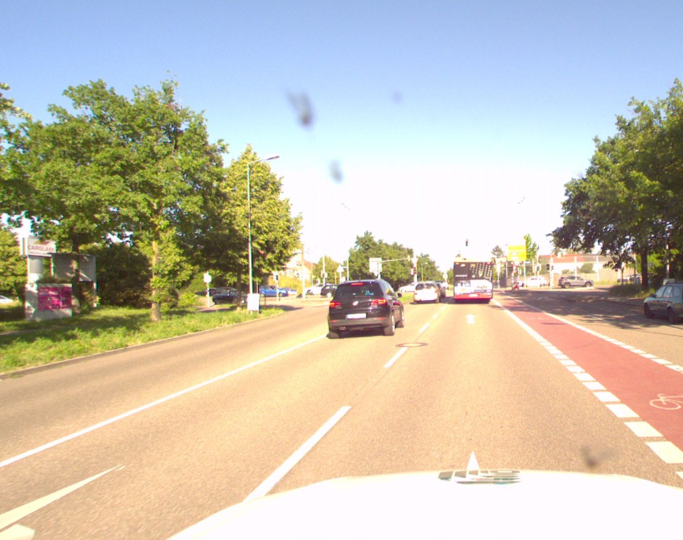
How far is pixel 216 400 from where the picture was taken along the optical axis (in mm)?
7715

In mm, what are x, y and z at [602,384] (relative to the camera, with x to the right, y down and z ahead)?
(3799, 1660, 6639)

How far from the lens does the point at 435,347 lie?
37.6 feet

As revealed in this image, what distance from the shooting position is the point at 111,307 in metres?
36.9

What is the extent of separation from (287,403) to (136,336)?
40.0 feet

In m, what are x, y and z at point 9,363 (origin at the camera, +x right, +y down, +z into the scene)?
(-6.80, 2.01, 13.00)

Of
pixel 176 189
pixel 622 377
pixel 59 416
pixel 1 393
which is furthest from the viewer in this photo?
pixel 176 189

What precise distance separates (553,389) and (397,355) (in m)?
4.45

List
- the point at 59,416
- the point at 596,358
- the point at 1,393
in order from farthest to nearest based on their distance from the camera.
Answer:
1. the point at 1,393
2. the point at 596,358
3. the point at 59,416

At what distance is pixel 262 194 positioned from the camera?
31.1 m

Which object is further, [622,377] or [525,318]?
[525,318]

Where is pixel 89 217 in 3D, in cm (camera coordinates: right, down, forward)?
(-860, -186, 2122)

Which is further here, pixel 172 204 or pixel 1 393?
pixel 172 204

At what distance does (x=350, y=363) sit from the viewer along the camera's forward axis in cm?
996

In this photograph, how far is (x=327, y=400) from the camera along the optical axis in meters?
7.05

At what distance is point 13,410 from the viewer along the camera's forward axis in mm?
8574

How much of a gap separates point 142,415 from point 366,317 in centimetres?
745

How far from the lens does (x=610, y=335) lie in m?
12.4

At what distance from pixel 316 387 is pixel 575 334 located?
27.7 ft

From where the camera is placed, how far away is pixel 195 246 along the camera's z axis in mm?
30956

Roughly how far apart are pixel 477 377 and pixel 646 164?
57.2 ft

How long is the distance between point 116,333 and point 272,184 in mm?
15534
